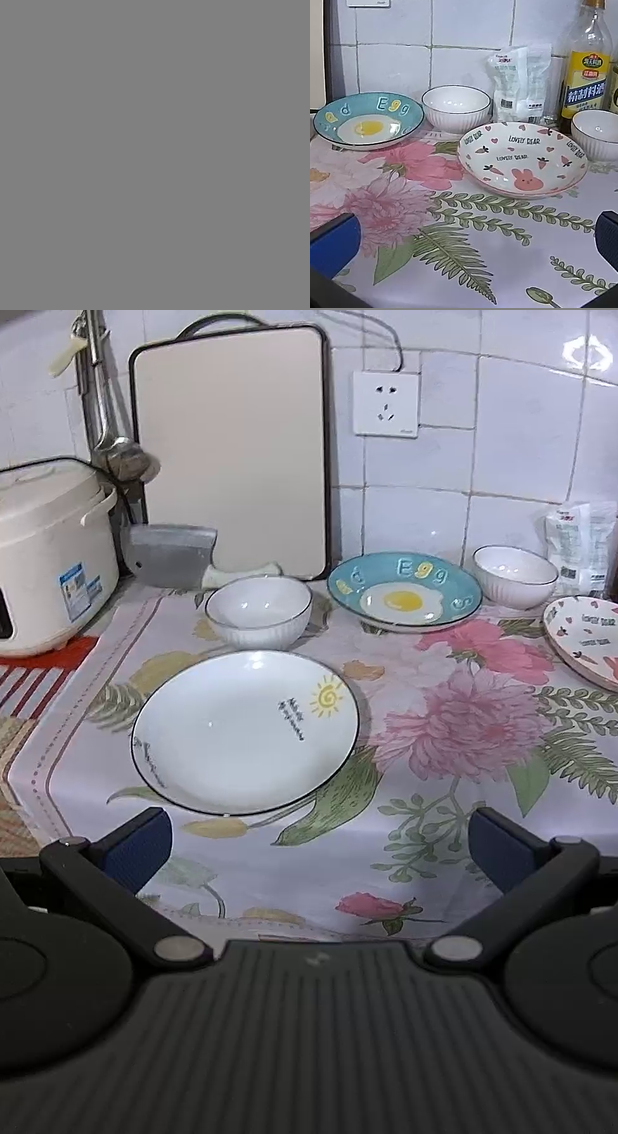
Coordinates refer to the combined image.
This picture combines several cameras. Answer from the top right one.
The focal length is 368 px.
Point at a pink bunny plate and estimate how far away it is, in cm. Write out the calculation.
Location: (522, 159)
Opposite edges: (457, 153), (587, 168)
Apparent span = sqrt((587 - 457)^2 + (168 - 153)^2) = 131 px
Real span ≈ 19.9 cm
Depth = focal length * real span / apparent span = 368 * 19.9 / 131 = 55.9 cm
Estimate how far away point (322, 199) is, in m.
0.48
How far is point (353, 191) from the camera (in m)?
0.50
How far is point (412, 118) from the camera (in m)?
0.66
